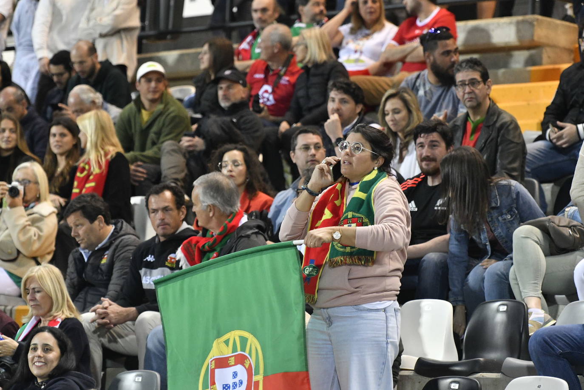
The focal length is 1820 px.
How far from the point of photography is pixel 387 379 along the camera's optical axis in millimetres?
7066

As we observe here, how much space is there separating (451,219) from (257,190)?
2706 mm

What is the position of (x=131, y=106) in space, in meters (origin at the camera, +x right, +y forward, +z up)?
(-1.42, 16.12, 0.78)

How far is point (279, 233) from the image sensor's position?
7691 mm

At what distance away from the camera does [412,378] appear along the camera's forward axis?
8953mm

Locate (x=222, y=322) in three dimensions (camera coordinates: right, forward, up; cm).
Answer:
(-28, 733, -51)

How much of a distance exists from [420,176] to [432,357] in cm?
223

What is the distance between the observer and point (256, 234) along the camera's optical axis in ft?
32.0

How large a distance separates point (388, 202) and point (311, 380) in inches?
30.1

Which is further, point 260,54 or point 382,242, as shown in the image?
point 260,54

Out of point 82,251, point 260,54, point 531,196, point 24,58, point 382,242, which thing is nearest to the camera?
point 382,242

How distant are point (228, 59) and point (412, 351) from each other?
7185 mm

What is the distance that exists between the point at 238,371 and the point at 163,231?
14.6 feet

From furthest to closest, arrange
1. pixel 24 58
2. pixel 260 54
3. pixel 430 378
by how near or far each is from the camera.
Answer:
1. pixel 24 58
2. pixel 260 54
3. pixel 430 378

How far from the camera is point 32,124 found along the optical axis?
55.0 feet

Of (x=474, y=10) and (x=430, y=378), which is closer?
(x=430, y=378)

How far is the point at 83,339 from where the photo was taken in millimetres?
10359

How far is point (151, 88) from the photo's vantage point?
15.9m

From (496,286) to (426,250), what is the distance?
89 centimetres

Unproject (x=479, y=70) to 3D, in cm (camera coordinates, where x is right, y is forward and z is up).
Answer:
(123, 1202, 82)

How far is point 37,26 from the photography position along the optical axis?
20.1 meters

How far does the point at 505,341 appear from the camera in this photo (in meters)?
8.93

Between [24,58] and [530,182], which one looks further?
[24,58]
